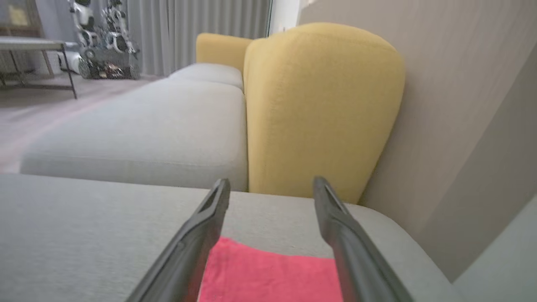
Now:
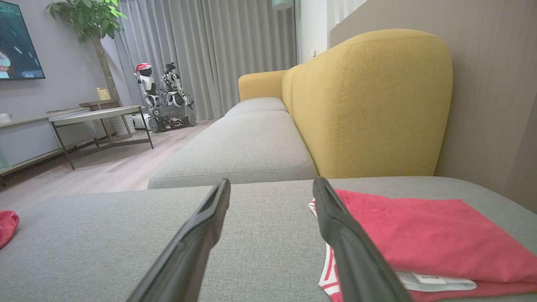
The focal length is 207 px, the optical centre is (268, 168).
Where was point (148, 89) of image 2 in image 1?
[84, 23]
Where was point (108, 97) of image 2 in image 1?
[24, 22]
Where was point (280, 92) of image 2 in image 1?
[241, 64]
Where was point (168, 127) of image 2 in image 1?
[102, 75]
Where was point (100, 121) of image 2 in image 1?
[9, 52]
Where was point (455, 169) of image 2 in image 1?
[380, 197]
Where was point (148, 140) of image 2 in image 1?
[71, 88]
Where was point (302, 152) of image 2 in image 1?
[233, 148]
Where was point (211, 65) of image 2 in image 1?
[168, 11]
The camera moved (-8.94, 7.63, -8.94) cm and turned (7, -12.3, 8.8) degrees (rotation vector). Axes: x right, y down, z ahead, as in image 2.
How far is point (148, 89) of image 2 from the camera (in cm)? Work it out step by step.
In image 1: (84, 23)
Lens distortion: too large to triangulate
Depth ≈ 330.4 cm
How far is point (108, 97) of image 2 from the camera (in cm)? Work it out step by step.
In image 1: (24, 22)
Lens distortion: too large to triangulate
Depth ≈ 273.6 cm
